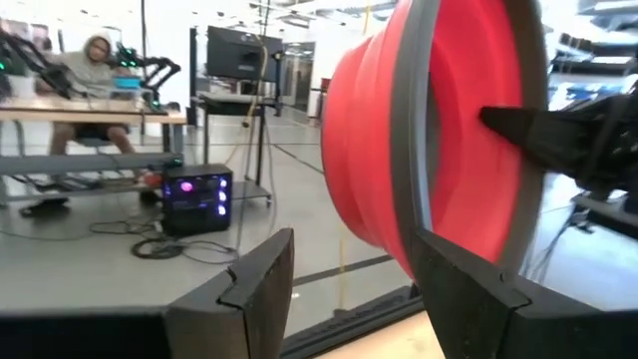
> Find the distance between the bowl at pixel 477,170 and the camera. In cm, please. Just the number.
24.4
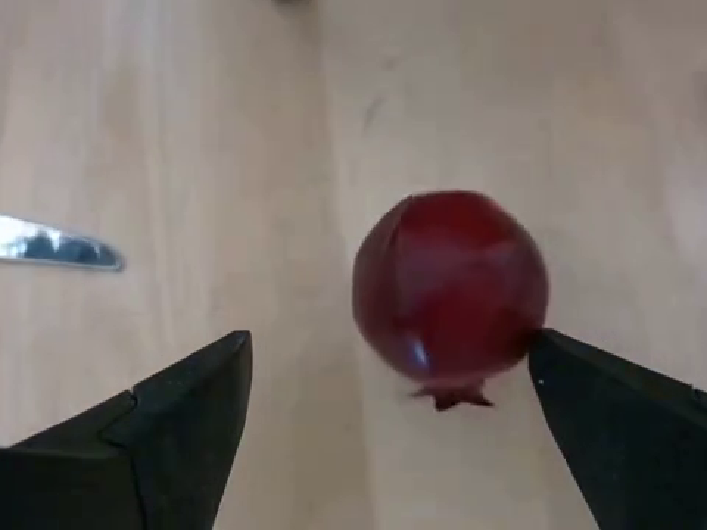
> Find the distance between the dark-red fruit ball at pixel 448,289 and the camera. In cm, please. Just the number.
10.6
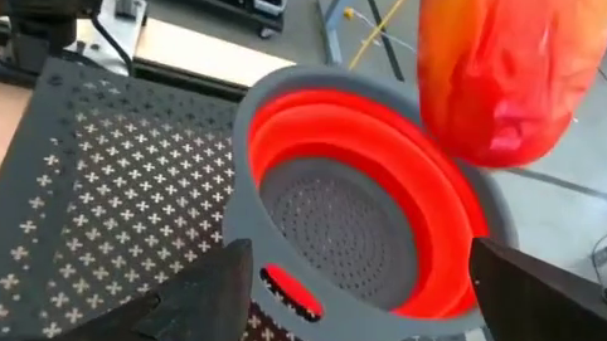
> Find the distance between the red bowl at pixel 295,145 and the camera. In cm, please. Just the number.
31.4
